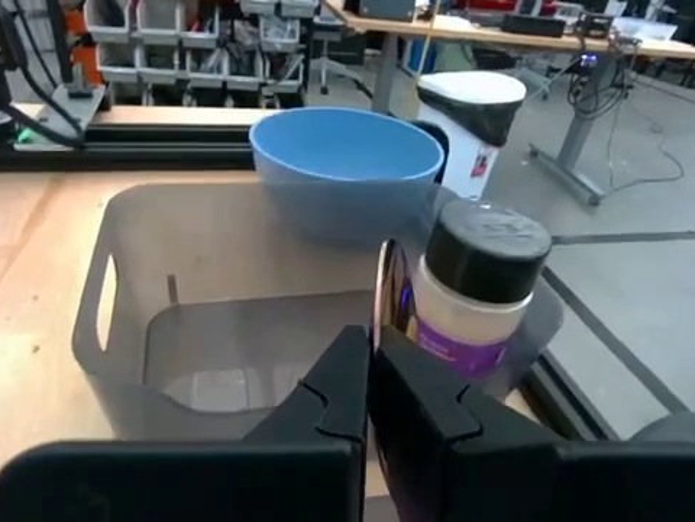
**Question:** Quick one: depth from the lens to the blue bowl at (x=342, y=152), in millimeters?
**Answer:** Maybe 411 mm.

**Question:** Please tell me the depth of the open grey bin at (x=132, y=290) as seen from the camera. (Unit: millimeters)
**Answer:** I'd say 246 mm.

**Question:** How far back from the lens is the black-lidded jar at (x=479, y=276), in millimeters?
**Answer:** Its depth is about 175 mm.

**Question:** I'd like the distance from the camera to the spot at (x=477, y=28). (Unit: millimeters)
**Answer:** It's about 2028 mm away.

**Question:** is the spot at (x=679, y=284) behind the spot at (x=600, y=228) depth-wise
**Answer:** nope

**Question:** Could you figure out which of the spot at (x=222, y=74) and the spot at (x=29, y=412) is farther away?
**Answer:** It's the spot at (x=222, y=74).

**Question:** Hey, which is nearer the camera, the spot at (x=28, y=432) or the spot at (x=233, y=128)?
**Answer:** That would be the spot at (x=28, y=432).

